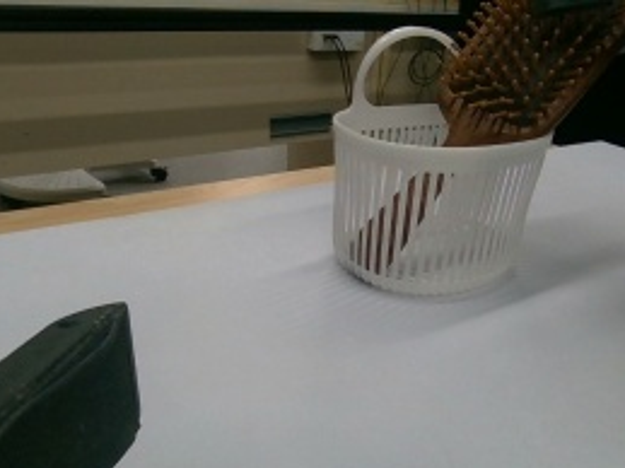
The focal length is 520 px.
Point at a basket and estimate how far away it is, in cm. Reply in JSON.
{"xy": [433, 199], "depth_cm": 27.7}
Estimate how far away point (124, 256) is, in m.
0.344
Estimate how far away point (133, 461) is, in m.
0.201
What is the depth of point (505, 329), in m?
0.292
